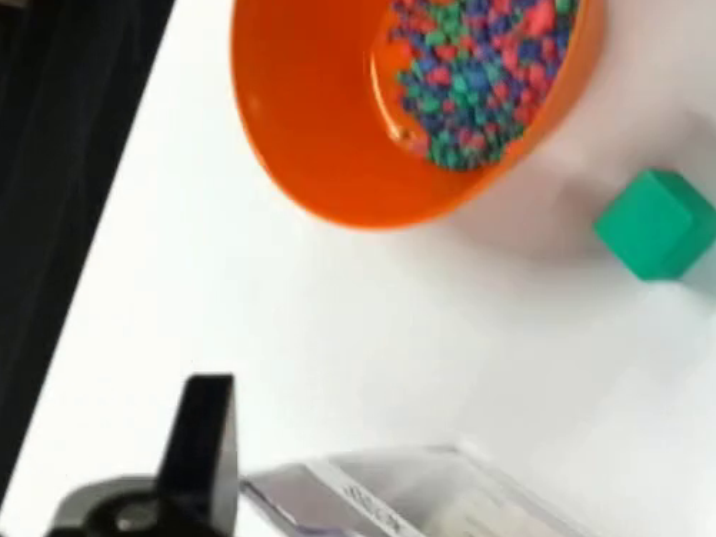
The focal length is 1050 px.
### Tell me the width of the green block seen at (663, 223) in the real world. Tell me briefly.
3.5cm

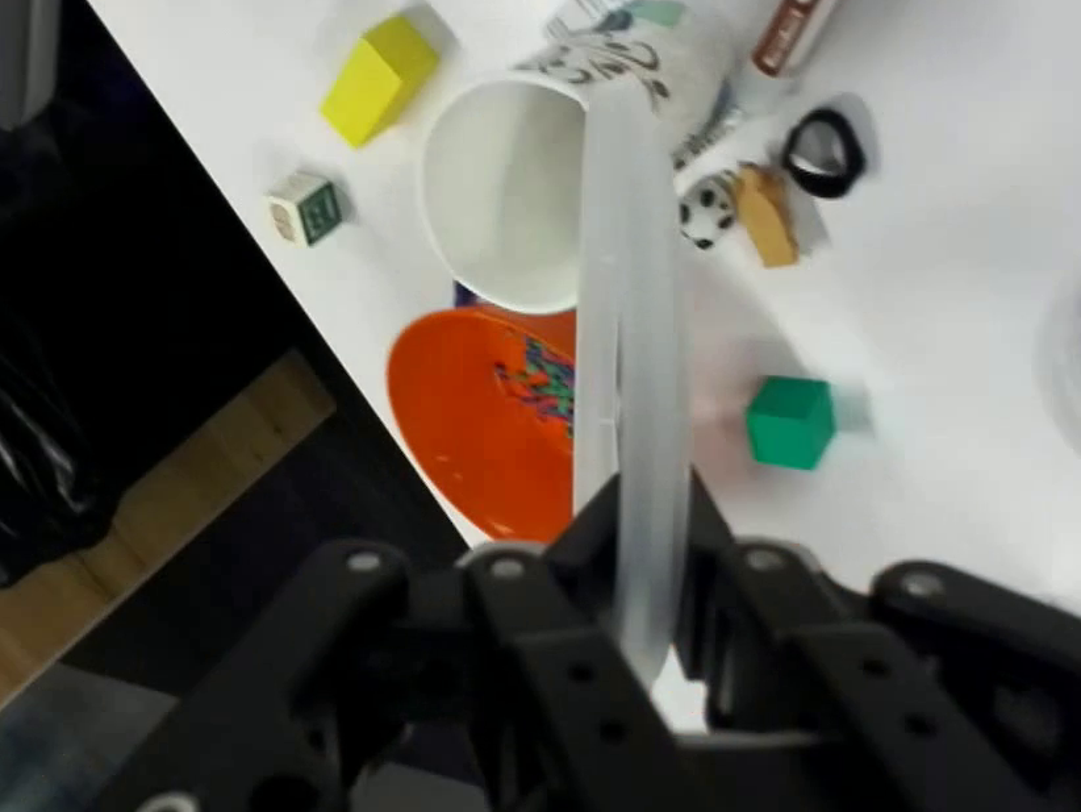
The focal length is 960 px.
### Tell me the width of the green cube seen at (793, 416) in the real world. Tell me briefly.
4.1cm

